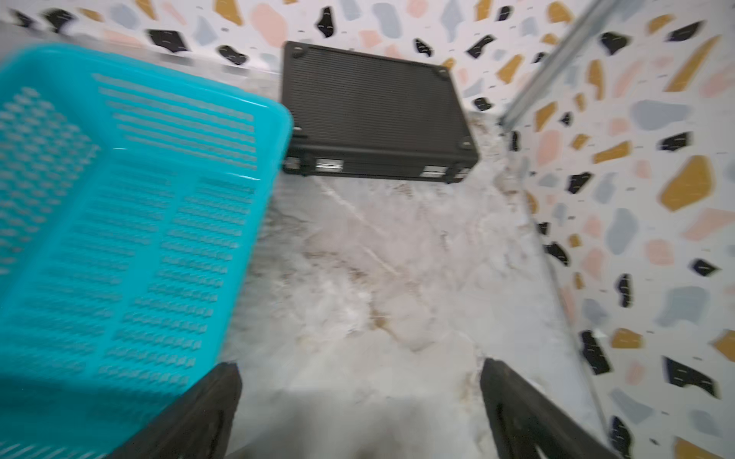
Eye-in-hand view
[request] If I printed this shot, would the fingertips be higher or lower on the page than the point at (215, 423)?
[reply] Higher.
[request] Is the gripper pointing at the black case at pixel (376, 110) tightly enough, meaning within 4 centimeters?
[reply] No.
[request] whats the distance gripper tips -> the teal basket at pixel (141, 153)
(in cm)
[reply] Around 39.8 centimeters.
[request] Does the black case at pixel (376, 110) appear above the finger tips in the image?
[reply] Yes.
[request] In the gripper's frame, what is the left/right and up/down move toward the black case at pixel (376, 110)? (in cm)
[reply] 1.8 centimeters right, 6.2 centimeters up.
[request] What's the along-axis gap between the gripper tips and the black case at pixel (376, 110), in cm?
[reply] Around 35.2 centimeters.
